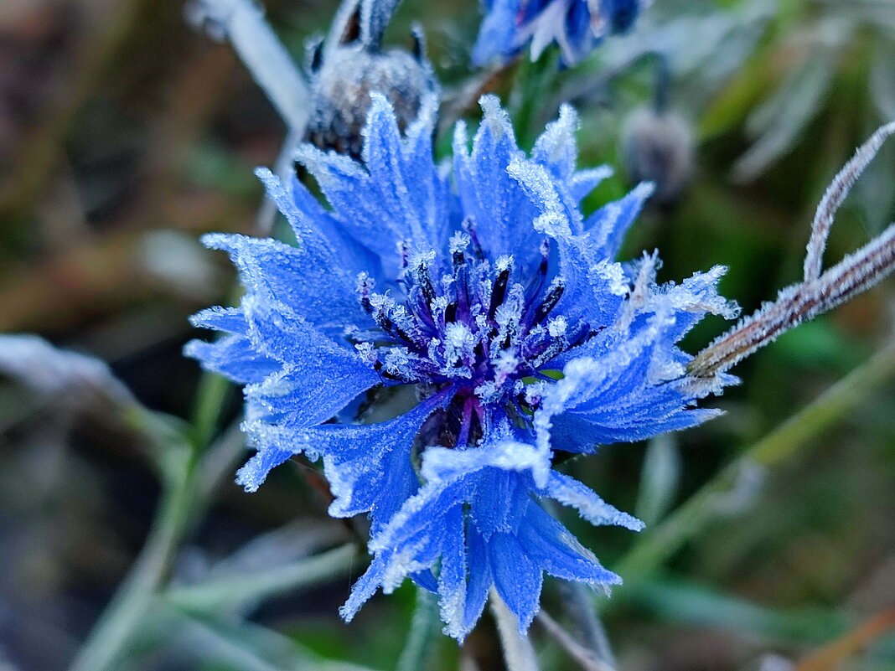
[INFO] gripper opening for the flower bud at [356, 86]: 1 centimeter
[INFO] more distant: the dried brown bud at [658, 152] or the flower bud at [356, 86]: the dried brown bud
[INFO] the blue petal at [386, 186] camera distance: 10 centimeters
